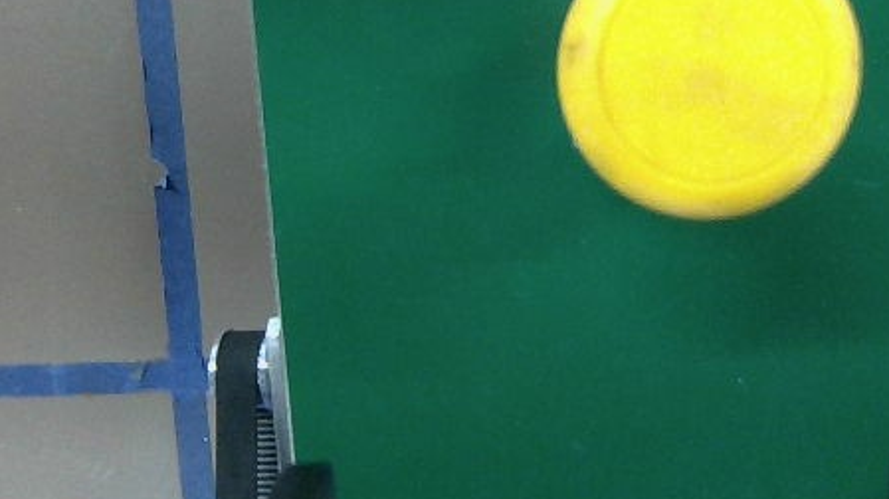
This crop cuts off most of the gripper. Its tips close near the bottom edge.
How far away from the fingertips is the yellow cap? (Unit: mm)
Answer: 74
